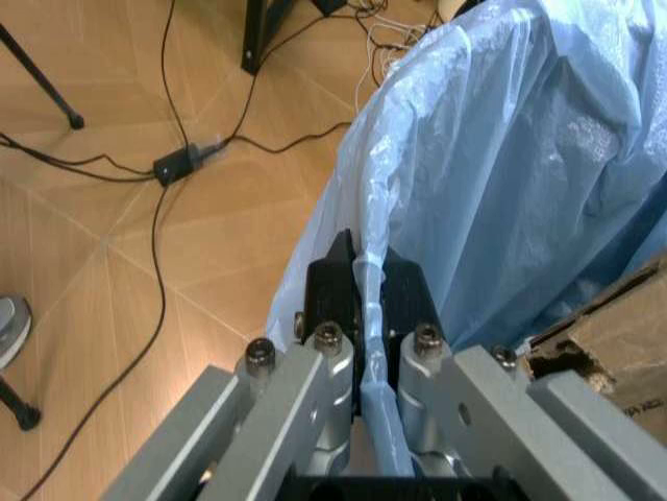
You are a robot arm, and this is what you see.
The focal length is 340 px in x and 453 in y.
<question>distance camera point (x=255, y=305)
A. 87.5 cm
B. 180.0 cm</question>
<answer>A.</answer>
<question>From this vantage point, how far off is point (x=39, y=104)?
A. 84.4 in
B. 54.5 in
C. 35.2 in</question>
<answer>C.</answer>
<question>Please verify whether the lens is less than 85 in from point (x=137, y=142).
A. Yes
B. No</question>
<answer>A.</answer>
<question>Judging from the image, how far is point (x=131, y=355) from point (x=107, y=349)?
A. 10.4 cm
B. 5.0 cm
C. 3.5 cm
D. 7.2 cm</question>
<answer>B.</answer>
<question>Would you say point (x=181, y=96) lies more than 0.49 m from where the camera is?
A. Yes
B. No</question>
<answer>A.</answer>
